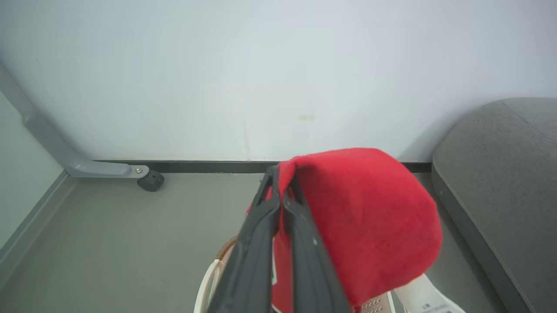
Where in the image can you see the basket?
(226,250)

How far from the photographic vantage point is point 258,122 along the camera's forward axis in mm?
532

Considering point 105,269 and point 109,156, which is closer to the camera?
point 105,269

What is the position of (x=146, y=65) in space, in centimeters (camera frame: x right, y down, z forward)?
(-27.2, -20.5, 41.4)

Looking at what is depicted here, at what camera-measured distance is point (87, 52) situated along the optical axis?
38.5 cm

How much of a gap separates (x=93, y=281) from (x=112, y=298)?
0.207ft

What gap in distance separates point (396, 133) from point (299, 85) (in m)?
0.32

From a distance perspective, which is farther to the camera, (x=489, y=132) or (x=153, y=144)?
(x=153, y=144)

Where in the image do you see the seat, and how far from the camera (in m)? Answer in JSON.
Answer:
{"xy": [500, 174], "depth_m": 0.418}

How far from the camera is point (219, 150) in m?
0.59

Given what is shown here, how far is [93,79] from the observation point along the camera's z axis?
1.386ft

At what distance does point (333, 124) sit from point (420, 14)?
277mm

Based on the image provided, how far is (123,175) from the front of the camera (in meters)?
0.54

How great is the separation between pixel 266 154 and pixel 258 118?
123 millimetres

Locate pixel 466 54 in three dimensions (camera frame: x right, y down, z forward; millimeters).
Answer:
(404, -243, 437)

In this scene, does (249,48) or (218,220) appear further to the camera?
(218,220)

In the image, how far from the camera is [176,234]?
51.3 centimetres

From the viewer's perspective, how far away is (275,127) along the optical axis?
0.55 metres

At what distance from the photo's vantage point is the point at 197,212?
55.6 cm
